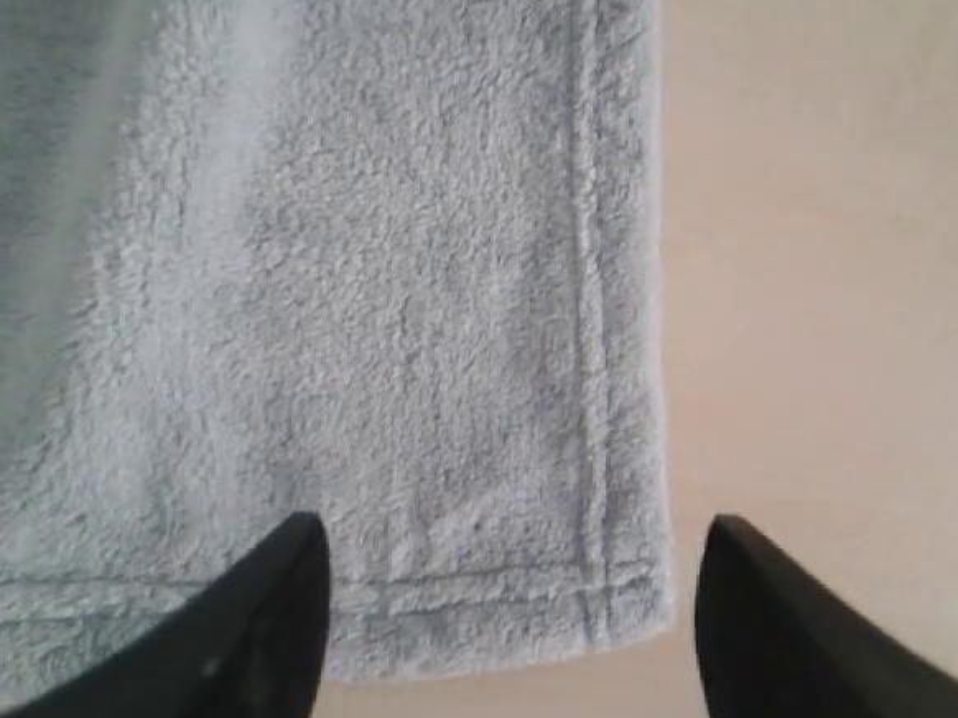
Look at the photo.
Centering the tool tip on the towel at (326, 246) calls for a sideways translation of 44 millimeters to the left.
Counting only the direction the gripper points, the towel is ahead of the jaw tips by 83 millimeters.
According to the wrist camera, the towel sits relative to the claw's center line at 30 millimeters up.
